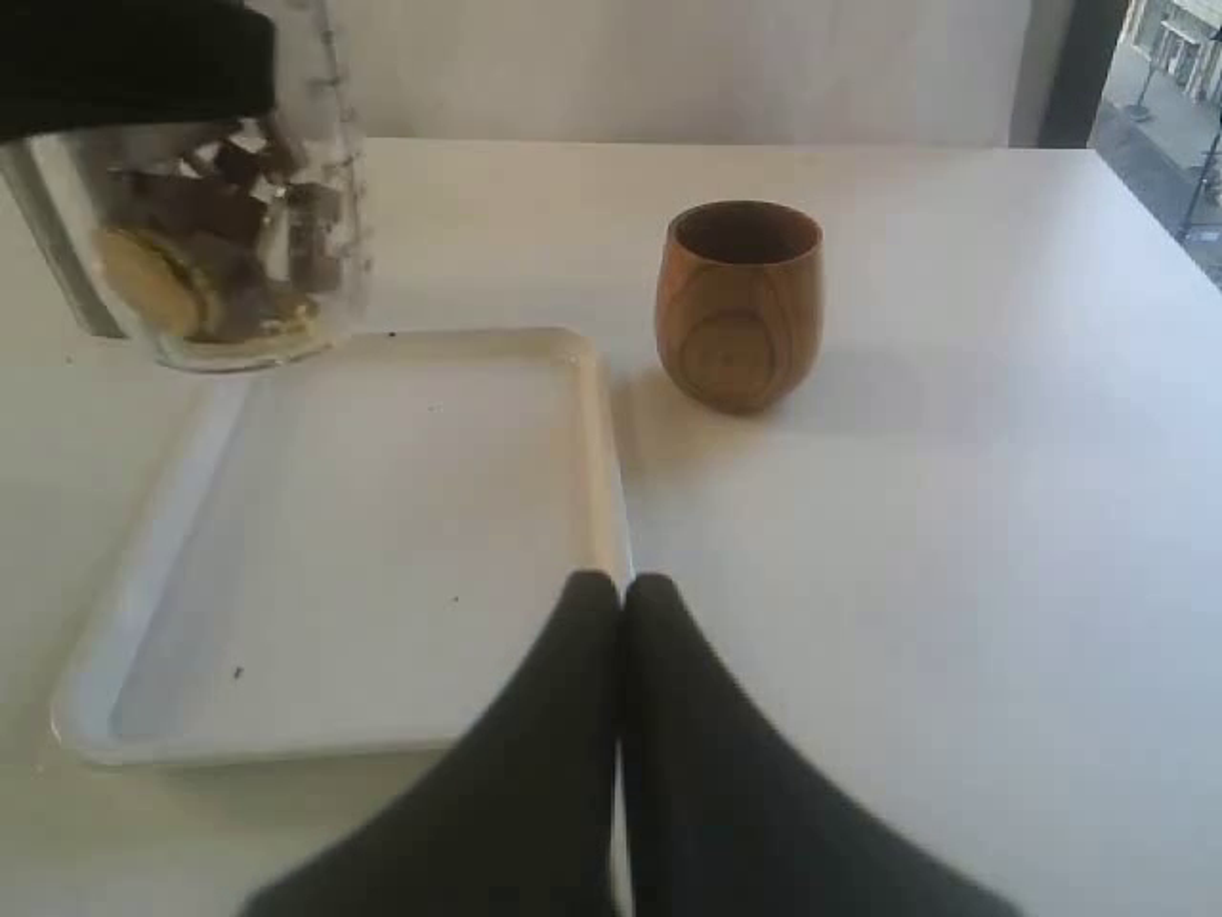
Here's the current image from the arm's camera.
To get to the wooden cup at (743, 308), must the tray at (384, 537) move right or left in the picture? Right.
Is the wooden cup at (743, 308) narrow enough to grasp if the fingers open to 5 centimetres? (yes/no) No.
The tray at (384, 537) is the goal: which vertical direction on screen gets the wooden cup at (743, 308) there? Down.
